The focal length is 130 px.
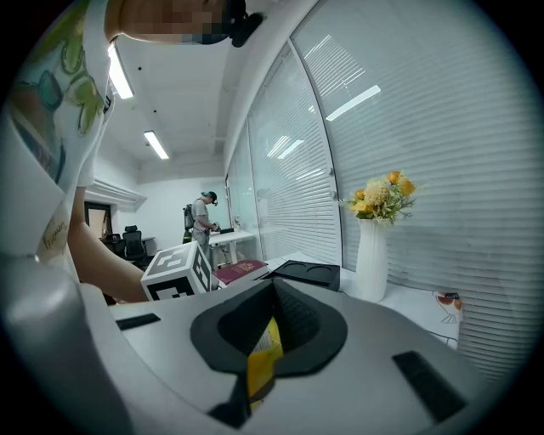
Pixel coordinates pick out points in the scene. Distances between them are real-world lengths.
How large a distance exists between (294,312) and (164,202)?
491.0 centimetres

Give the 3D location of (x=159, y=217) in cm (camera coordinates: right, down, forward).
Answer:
(-367.5, 7.3, 336.6)

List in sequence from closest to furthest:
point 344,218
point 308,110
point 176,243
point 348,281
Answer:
1. point 348,281
2. point 344,218
3. point 308,110
4. point 176,243

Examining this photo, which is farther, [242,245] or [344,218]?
[242,245]

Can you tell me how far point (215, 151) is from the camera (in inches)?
155.69

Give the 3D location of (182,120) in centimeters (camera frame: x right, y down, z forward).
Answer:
(-212.6, -224.7, 222.6)

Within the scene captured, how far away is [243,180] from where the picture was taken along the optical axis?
1949 millimetres

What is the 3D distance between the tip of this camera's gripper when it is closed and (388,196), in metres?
0.293

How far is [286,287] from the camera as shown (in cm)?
9.0

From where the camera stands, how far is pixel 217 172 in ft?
13.166

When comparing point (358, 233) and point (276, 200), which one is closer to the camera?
point (358, 233)

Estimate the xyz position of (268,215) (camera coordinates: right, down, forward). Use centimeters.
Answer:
(-4.6, -0.3, 125.7)

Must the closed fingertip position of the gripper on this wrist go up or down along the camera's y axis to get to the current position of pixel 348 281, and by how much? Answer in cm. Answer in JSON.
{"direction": "down", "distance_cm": 20.0}

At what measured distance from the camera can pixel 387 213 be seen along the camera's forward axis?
0.229 metres

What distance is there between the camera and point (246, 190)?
1.829 metres

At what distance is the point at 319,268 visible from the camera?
40.5 cm

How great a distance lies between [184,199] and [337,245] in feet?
14.654

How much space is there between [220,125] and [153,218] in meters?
3.561

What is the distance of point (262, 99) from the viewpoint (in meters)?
1.071

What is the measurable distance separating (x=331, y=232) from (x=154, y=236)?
4968 millimetres

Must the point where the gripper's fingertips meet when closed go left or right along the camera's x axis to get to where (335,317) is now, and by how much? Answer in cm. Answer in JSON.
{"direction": "right", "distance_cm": 3.9}

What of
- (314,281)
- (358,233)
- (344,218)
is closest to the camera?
(314,281)

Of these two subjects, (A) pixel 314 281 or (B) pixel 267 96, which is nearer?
(A) pixel 314 281

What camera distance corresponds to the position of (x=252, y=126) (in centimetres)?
139.2

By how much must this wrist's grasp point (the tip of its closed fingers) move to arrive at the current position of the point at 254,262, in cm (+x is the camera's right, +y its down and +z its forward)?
(-8.4, 18.2, 50.6)

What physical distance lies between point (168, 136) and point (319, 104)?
403.1 cm

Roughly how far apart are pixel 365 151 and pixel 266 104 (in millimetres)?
1104
